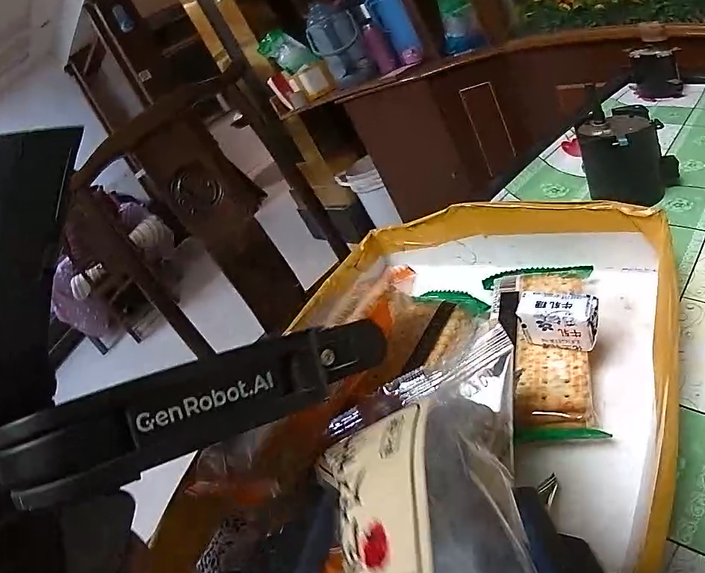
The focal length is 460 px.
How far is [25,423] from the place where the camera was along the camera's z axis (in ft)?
0.24

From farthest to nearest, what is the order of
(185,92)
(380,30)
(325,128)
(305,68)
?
1. (325,128)
2. (305,68)
3. (380,30)
4. (185,92)

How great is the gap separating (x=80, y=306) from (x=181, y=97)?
2.64 meters

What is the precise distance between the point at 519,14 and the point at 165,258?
9.858ft

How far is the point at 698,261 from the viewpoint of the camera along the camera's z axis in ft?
0.69

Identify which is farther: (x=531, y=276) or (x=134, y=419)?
(x=531, y=276)

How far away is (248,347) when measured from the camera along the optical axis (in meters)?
0.11

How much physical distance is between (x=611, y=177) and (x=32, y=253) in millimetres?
315

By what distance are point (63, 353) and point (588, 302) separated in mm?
4395

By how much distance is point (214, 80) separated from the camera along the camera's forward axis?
2.698ft

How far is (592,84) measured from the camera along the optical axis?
109.3 centimetres

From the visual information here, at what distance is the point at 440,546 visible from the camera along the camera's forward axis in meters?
0.08

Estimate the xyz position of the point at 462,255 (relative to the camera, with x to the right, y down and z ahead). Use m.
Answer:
(0.066, -0.020, 0.275)

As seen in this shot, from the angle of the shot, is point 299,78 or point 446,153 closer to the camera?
point 446,153

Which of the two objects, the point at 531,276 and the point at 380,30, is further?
the point at 380,30

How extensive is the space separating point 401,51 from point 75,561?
166.8 centimetres

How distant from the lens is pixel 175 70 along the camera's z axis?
3.40 meters

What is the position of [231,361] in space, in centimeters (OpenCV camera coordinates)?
(-2.9, 1.7, 10.6)

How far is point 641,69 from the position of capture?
42.2 cm

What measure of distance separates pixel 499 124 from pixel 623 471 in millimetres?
1414

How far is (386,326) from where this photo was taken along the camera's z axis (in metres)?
0.24

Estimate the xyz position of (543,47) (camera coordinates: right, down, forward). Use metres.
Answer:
(0.510, -0.724, 1.125)

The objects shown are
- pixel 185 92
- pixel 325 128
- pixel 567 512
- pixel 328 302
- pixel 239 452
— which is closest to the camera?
pixel 567 512
